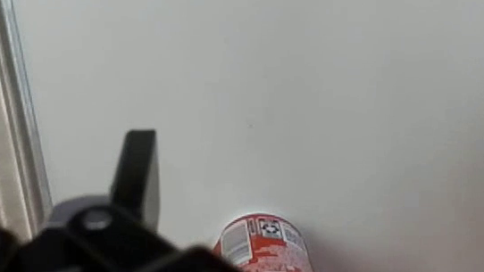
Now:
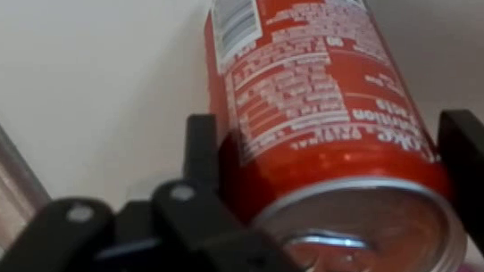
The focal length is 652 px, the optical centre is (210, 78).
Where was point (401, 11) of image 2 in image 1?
[336, 262]
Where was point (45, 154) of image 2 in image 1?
out of view
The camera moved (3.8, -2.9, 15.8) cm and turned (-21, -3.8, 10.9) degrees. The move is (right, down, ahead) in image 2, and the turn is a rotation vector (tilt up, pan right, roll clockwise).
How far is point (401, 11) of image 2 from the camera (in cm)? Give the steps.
Same point in image 1: (336, 262)
Lens distortion: small
Corrected for the turn = (336, 262) rotated by (21, 3.8, -10.9) degrees = (387, -10)
Shift in y = -10 - 11 = -21 px
Pixels from centre = -10 - 78 = -88 px
Depth = (focal length · move down - pixels from centre · move ahead) / shift = (652 · (-2.9) - (-88) · 15.8) / (-21) = (-1890.8 - (-1390.4)) / (-21) = -500.4 / (-21) = 23.8 cm
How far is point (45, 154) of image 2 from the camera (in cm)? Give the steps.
Same point in image 1: out of view, so can't triangulate
Depth by eye ≈ 27.6 cm
